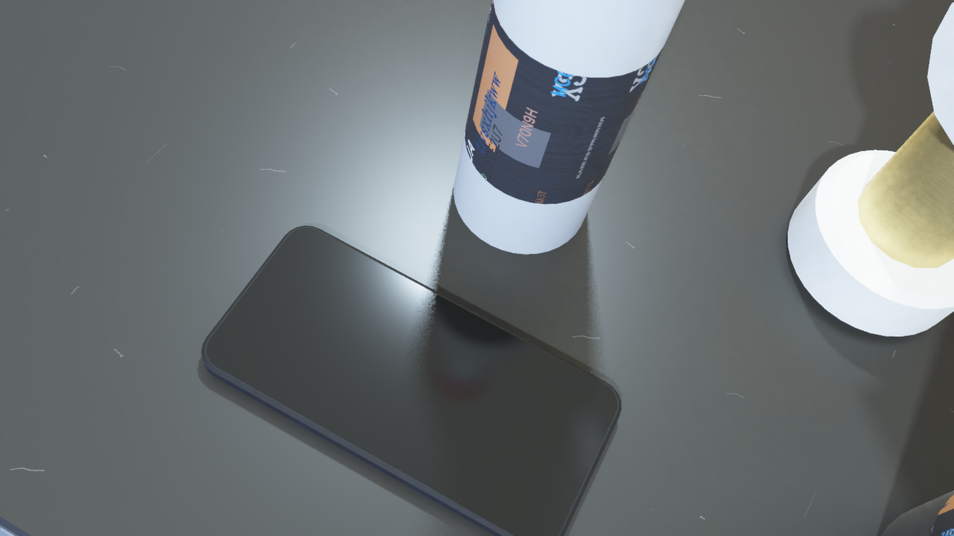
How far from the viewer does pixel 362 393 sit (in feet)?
1.11

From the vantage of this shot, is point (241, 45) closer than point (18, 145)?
No

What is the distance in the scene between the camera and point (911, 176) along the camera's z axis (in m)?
0.34

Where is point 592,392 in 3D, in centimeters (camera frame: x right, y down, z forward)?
(4.5, 4.9, 35.3)

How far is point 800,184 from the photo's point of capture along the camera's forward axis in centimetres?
42.7

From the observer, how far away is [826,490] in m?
0.36

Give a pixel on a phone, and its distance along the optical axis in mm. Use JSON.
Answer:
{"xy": [415, 385], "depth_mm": 344}

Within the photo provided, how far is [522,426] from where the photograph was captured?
1.122 ft

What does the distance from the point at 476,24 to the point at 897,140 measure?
216 mm

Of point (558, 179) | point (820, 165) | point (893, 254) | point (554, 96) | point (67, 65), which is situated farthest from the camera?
point (820, 165)

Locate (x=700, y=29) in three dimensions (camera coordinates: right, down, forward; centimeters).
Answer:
(11.5, -12.3, 46.7)

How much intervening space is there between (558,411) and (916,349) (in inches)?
6.55

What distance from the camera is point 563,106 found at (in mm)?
301

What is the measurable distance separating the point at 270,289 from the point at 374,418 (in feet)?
0.22

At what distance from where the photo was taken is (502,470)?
0.33 metres

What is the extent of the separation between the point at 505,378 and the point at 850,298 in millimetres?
150

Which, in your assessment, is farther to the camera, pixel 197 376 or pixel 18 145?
pixel 18 145

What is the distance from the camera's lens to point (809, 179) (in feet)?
1.41
